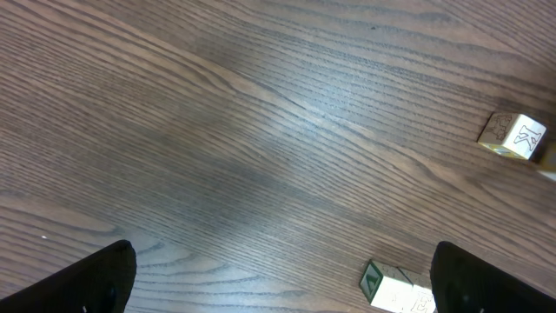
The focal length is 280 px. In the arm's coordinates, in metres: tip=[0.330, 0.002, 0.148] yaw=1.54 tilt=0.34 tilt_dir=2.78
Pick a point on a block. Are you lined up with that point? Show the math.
Block: pixel (512, 134)
Spot straight below the gripper: (257, 171)
Offset right in the picture ≈ 0.214 m
Offset up in the picture ≈ 0.036 m
Picture right, in the arm's axes = (cos(yaw), sin(yaw)) = (cos(1.54), sin(1.54)) = (0.031, 1.000)
Picture up, in the arm's axes = (-sin(yaw), cos(yaw)) = (-1.000, 0.031)
Move = offset right × picture right + offset up × picture up = 0.214 × (0.031, 1.000) + 0.036 × (-1.000, 0.031) = (-0.029, 0.215) m
Goal = tip + move = (0.330, 0.002) + (-0.029, 0.215) = (0.301, 0.217) m
Length of the move = √((-0.029)² + 0.215²) = 0.217 m
Lined up (within 0.02 m)? 0.217 ≥ 0.02, so no
